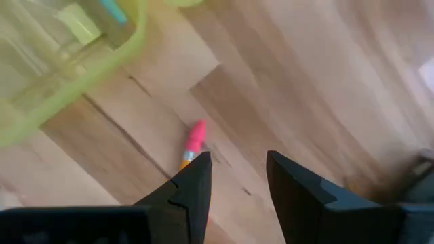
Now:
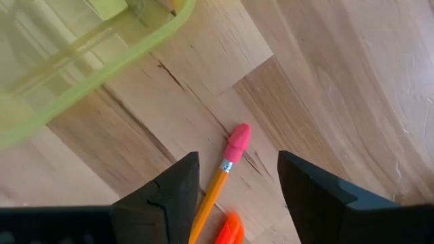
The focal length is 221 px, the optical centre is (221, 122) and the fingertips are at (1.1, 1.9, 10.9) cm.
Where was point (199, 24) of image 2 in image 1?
[158, 43]
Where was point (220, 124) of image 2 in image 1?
[181, 122]
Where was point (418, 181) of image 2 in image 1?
[361, 165]
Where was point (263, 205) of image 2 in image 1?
[226, 190]
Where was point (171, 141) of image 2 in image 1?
[142, 139]
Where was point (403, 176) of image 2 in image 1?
[347, 161]
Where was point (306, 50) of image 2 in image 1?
[248, 59]
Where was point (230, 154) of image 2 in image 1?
[190, 146]
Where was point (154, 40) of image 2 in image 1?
[119, 54]
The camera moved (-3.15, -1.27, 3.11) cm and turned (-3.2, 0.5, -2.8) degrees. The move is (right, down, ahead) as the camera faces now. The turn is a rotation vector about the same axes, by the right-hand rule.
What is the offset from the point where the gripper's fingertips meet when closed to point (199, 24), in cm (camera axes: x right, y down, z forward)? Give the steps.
Match in image 1: (158, 43)
Lens distortion: small
With the camera's turn undone = (158, 43) rotated by (3.2, -0.5, 2.8) degrees = (159, 25)
Parallax in x = 159 - 199 = -40 px
Pixels from centre = 159 - 221 = -62 px
Depth = (focal length × move right - pixels from centre × move ahead) / parallax = (221 × (-3.15) - (-62) × 3.11) / (-40) = (-696.15 - (-192.82)) / (-40) = -503.33 / (-40) = 12.6 cm
Right of the camera = (x - centre x) × depth / focal length = (199 - 221) × 12.6 / 221 = -1.3 cm
Down from the camera = (y - centre y) × depth / focal length = (24 - 122) × 12.6 / 221 = -5.6 cm
Offset = (right, down, depth) - fingertips = (-1.3, -5.6, 12.6) - (1.1, 1.9, 10.9) = (-2.4, -7.5, 1.7) cm
Between the fingers? no
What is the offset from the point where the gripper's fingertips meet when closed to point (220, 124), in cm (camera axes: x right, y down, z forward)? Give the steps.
Match in image 1: (181, 122)
Lens distortion: small
With the camera's turn undone = (181, 122) rotated by (3.2, -0.5, 2.8) degrees = (179, 108)
Parallax in x = 179 - 220 = -41 px
Pixels from centre = 179 - 221 = -42 px
Depth = (focal length × move right - pixels from centre × move ahead) / parallax = (221 × (-3.15) - (-42) × 3.11) / (-41) = (-696.15 - (-130.62)) / (-41) = -565.53 / (-41) = 13.8 cm
Right of the camera = (x - centre x) × depth / focal length = (220 - 221) × 13.8 / 221 = -0.1 cm
Down from the camera = (y - centre y) × depth / focal length = (124 - 122) × 13.8 / 221 = 0.1 cm
Offset = (right, down, depth) - fingertips = (-0.1, 0.1, 13.8) - (1.1, 1.9, 10.9) = (-1.2, -1.8, 2.9) cm
Between the fingers? no
